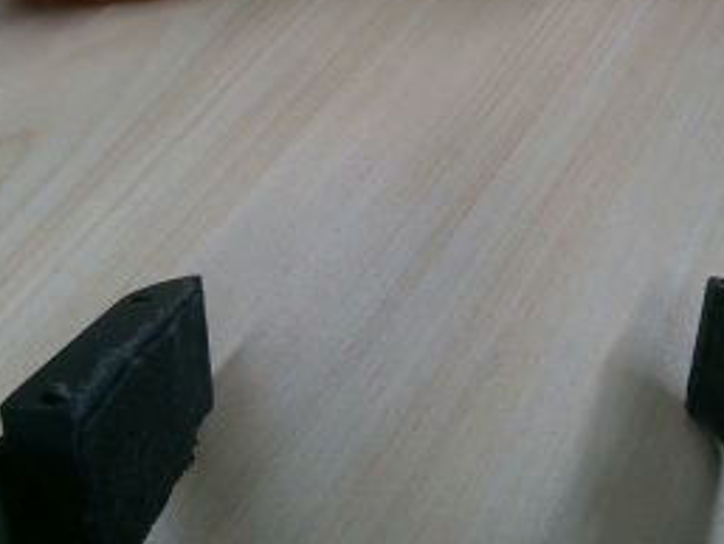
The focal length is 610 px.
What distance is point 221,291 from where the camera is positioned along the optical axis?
4.54 inches

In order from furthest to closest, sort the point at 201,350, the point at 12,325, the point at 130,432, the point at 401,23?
the point at 401,23 > the point at 12,325 > the point at 201,350 > the point at 130,432

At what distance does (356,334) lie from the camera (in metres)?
0.110

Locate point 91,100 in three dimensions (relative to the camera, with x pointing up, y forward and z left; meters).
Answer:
(0.038, 0.139, 0.060)

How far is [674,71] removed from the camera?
13.5 cm

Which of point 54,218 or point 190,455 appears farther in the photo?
point 54,218

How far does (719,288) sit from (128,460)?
7.6 cm

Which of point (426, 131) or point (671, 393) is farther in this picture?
point (426, 131)

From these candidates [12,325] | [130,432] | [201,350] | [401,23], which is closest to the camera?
[130,432]

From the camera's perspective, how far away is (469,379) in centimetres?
10.5

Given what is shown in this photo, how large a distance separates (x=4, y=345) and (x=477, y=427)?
8.5 centimetres

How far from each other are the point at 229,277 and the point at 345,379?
0.030 meters

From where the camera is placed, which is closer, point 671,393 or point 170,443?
point 170,443

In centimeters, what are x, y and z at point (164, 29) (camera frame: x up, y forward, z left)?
(5.8, 14.8, 4.7)

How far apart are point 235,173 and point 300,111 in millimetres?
20

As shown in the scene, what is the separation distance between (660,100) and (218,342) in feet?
0.349

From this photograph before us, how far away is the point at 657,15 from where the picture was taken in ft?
0.469

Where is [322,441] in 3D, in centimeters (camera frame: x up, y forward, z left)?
(-2.8, 10.2, 0.6)

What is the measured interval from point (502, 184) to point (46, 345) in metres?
0.091

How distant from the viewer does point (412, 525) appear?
9.5cm

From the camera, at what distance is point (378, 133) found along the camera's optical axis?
0.428 ft

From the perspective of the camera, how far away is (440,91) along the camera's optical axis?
0.443 ft

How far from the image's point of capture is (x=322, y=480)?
0.099m
